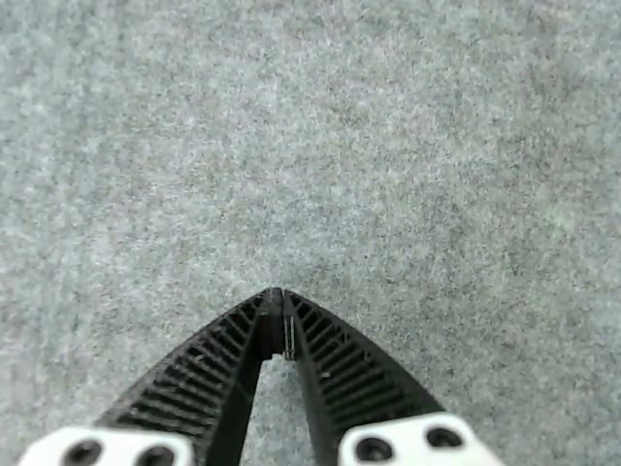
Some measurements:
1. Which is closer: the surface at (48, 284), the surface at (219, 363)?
The surface at (219, 363) is closer to the camera.
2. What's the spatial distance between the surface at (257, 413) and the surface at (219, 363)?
roughly 49 millimetres
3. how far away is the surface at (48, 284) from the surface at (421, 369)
They're about 121 millimetres apart.
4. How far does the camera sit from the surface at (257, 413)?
About 135 millimetres.
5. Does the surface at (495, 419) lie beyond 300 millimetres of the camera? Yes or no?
no
